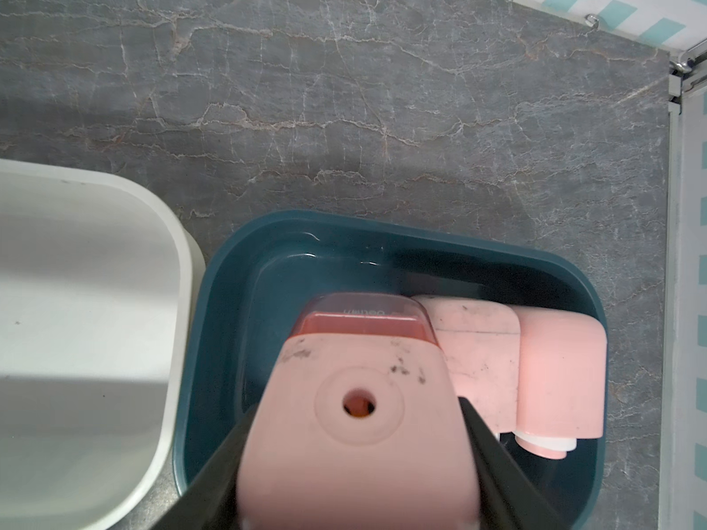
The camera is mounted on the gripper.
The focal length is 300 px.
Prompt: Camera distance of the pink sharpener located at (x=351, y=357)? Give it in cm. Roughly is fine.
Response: Its depth is about 7 cm.

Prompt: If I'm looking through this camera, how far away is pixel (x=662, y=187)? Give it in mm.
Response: Depth: 285 mm.

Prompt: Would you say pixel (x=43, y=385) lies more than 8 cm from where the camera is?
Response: Yes.

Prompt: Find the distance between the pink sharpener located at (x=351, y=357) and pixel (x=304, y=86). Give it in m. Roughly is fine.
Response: My estimate is 0.23 m.

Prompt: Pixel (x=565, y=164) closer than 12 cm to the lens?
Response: No.

